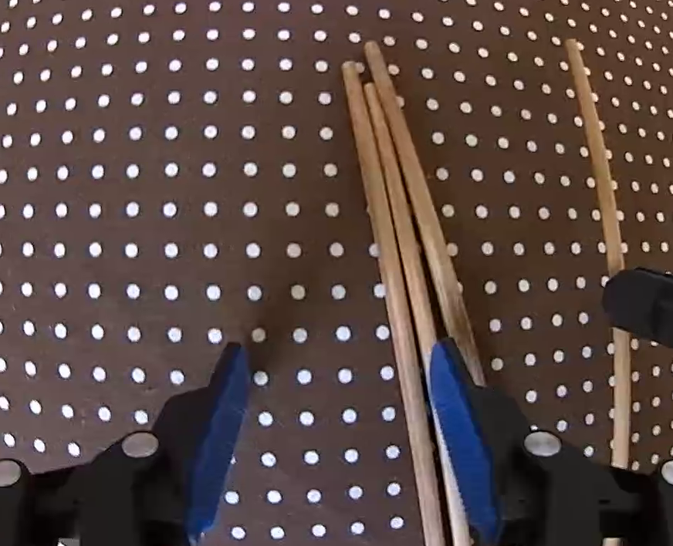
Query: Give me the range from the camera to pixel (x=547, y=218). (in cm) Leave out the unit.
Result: 15.2
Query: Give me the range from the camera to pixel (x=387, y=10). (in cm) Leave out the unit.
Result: 15.4
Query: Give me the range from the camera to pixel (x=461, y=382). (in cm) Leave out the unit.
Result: 10.1
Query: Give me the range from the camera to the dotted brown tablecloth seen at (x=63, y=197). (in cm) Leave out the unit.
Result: 13.2
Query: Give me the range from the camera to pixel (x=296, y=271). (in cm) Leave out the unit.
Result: 14.0
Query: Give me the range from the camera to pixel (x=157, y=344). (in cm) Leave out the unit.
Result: 13.2
